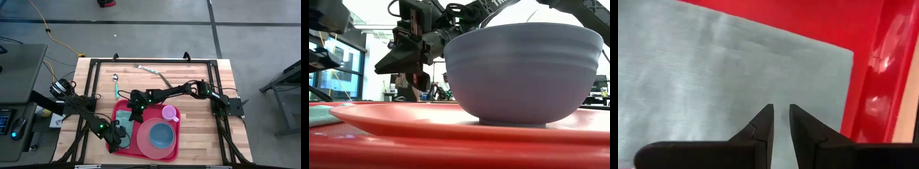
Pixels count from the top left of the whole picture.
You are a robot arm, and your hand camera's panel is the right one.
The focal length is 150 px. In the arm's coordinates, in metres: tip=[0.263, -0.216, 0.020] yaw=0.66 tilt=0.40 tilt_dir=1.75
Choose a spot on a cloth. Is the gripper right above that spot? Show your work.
Cloth: at (712, 75)
Spot straight below the gripper: (777, 108)
Gap right in the picture ~ -0.051 m
Gap up in the picture ~ 0.027 m
Picture right, in the arm's axes = (cos(yaw), sin(yaw)) = (cos(0.66), sin(0.66)) = (0.790, 0.613)
Picture up, in the arm's axes = (-sin(yaw), cos(yaw)) = (-0.613, 0.790)
Move = gap right * picture right + gap up * picture up = -0.051 * (0.790, 0.613) + 0.027 * (-0.613, 0.790) = (-0.057, -0.010) m
Target = tip + move = (0.263, -0.216) + (-0.057, -0.010) = (0.206, -0.226) m
Length of the move = sqrt((-0.057)**2 + (-0.010)**2) = 0.058 m
Lined up (within 0.02 m)? 0.058 >= 0.02, so no
